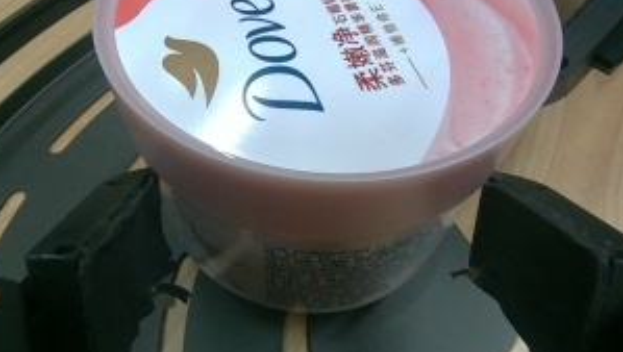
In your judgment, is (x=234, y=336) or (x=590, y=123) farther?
(x=590, y=123)

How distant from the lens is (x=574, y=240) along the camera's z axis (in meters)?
0.069

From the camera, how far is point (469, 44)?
0.270 feet

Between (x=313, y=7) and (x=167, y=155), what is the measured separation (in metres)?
0.038

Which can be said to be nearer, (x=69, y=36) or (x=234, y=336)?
(x=234, y=336)

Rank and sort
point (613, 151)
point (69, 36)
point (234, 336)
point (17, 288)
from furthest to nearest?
point (69, 36), point (613, 151), point (234, 336), point (17, 288)

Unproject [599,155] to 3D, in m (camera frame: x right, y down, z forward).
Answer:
(0.111, -0.008, 0.184)

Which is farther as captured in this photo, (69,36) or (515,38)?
(69,36)

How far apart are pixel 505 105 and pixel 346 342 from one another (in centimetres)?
9.4

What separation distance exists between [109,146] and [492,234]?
0.519 ft

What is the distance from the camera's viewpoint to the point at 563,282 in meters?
0.071

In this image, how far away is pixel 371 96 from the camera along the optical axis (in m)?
0.074

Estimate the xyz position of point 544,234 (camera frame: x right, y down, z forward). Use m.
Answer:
(0.037, 0.009, 0.074)

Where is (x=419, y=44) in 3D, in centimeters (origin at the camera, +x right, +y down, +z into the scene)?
(1.9, -2.3, 8.1)

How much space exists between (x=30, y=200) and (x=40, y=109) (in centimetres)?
4.8

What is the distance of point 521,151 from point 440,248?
58 mm

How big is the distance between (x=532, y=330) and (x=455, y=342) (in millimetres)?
70

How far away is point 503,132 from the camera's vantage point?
0.073m

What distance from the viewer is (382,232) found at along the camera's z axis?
0.261 feet

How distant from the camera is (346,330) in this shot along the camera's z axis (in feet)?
0.473

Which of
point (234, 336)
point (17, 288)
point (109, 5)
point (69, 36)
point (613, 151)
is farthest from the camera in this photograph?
point (69, 36)

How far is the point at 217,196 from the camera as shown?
0.074 metres

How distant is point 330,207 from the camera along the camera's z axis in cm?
7.0
